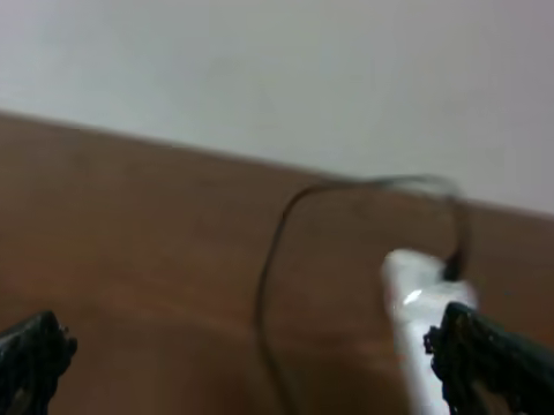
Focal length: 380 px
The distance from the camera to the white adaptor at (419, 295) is 0.347 meters.
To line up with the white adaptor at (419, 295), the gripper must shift right.
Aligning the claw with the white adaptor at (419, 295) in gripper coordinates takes 0.163 meters right and 0.149 meters down.
